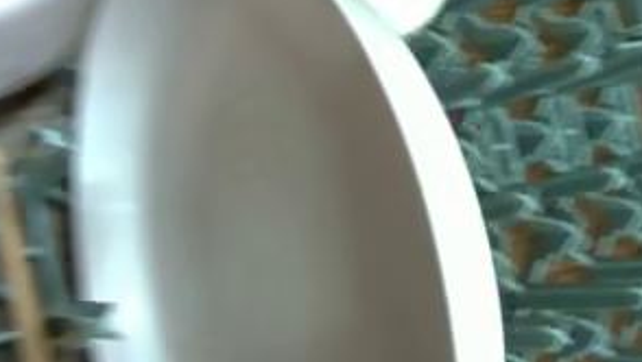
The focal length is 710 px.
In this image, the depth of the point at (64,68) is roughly 0.279 m.
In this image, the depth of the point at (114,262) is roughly 0.248 m.
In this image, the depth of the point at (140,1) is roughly 0.194 m.
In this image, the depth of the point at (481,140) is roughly 0.354 m.
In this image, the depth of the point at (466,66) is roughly 0.361 m.
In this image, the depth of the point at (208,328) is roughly 0.225 m.
